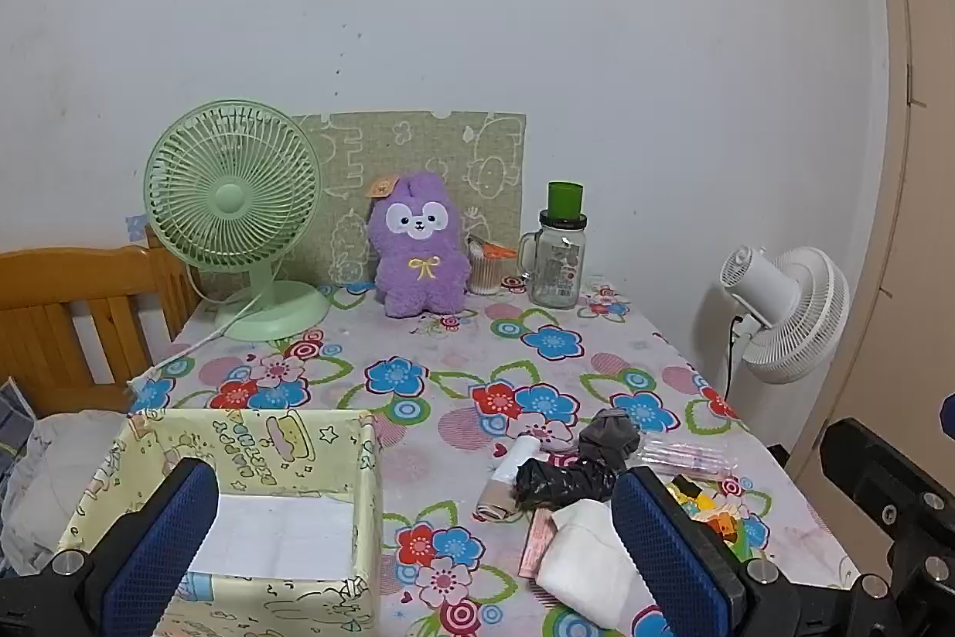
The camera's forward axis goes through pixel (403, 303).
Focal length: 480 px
> quick one: x, y, z of the green desk fan from the camera in cm? axes x right, y up, z backward.
(-20.1, 13.2, -51.5)
> Camera-frame coordinates of the small cup (x right, y up, z backward), in cm?
(11.6, 8.9, -74.5)
> Where is the purple plush located with respect to the camera? Answer as x, y, z in cm, with axes x right, y up, z backward.
(0.8, 11.4, -67.9)
